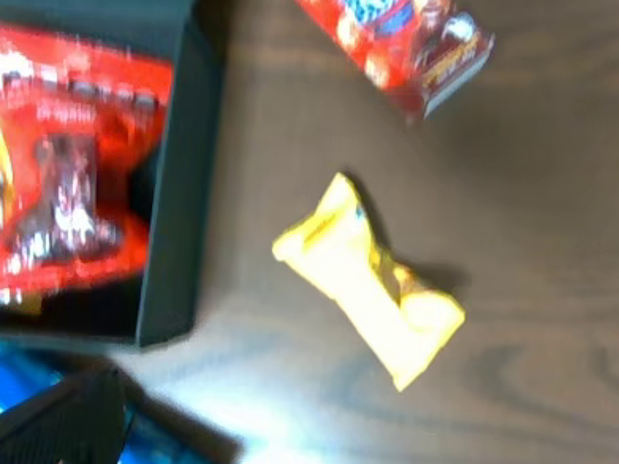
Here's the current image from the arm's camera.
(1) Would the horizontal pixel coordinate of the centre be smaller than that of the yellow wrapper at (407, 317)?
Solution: Yes
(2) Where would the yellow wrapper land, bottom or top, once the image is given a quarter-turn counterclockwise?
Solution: Top
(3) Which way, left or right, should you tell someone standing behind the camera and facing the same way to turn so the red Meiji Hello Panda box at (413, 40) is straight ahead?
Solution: Right
